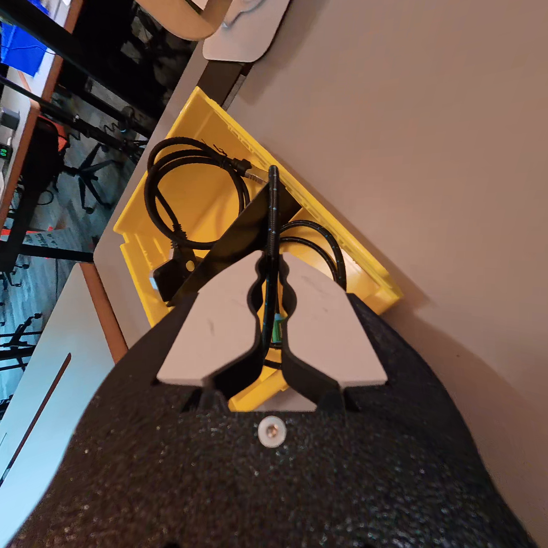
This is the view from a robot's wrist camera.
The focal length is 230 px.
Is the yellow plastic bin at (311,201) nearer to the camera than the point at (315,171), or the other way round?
the yellow plastic bin at (311,201)
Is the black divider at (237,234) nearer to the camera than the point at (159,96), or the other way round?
the black divider at (237,234)
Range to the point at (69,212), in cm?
265.9 centimetres
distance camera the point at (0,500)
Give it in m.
0.721 metres
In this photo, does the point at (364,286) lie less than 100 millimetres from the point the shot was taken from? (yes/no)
no
